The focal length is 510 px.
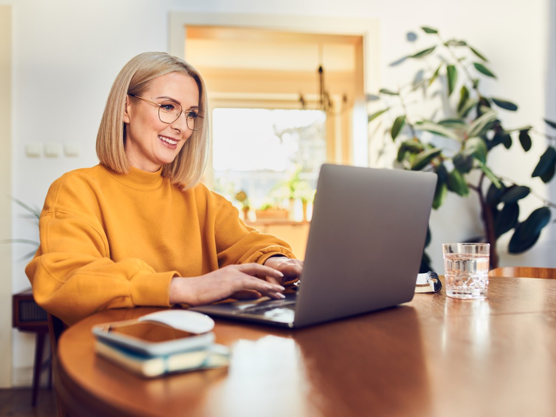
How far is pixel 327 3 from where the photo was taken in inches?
135

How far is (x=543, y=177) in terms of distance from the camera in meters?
2.92

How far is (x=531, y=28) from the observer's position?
3.54 meters

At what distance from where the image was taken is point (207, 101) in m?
1.59

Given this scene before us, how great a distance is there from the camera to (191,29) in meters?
3.35

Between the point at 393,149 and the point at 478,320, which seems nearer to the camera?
the point at 478,320

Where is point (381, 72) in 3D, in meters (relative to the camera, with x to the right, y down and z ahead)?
(0.69, -0.91, 3.43)

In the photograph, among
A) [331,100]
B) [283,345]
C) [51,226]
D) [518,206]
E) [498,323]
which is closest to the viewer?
[283,345]

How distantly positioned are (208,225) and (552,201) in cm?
283

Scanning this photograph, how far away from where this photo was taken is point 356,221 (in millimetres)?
817

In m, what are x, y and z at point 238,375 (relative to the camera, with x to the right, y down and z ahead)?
(-0.04, 0.18, 0.55)

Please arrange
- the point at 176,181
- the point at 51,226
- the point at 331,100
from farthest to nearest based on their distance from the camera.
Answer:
1. the point at 331,100
2. the point at 176,181
3. the point at 51,226

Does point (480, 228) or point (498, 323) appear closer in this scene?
point (498, 323)

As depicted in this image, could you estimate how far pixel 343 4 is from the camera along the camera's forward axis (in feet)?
11.3

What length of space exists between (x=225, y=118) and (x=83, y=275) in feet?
19.0

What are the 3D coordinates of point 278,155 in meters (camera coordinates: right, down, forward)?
(0.00, -0.69, 6.61)

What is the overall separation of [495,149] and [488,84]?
46cm

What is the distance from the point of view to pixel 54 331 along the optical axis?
1049mm

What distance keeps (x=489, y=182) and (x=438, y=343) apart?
3.04 m

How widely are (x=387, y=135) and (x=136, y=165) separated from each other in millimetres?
2276

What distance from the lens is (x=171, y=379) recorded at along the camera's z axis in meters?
0.53

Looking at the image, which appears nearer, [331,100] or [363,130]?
[363,130]

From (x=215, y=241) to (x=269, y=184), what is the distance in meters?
4.99
